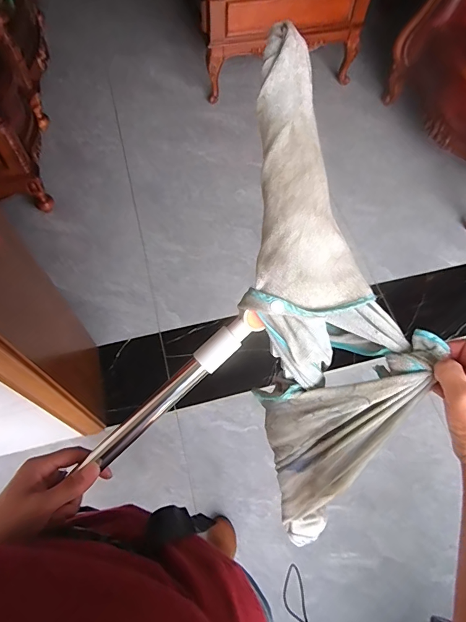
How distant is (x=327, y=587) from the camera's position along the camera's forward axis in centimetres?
114.1

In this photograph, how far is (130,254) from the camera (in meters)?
1.600

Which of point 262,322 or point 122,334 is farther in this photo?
point 122,334

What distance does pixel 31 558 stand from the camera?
0.843 feet

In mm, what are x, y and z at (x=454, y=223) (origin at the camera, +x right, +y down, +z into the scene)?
(954, -376, 1716)

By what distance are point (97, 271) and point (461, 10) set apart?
1.806 m

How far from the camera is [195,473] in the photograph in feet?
4.102

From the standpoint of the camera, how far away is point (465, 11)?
5.298 feet

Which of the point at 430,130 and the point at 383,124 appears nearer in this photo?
the point at 430,130

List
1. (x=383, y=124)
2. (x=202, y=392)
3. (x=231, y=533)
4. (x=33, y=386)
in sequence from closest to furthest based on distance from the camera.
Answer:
(x=33, y=386) < (x=231, y=533) < (x=202, y=392) < (x=383, y=124)

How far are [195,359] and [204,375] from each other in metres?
0.018

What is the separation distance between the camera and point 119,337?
1.433m

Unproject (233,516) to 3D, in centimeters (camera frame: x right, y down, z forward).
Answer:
(0.0, 61.6, 119.3)

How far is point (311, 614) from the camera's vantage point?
109.6 centimetres

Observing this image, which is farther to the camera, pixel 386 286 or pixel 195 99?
pixel 195 99

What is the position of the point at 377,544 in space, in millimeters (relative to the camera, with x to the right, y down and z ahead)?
(427, 693, 1181)

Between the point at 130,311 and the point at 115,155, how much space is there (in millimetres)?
812

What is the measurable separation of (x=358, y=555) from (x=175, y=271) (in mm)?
1121

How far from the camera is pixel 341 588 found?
3.722 feet

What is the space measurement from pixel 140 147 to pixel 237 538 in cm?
165.4

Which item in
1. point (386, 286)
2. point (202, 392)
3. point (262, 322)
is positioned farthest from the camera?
point (386, 286)

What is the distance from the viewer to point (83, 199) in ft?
5.663

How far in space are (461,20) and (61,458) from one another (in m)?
2.148
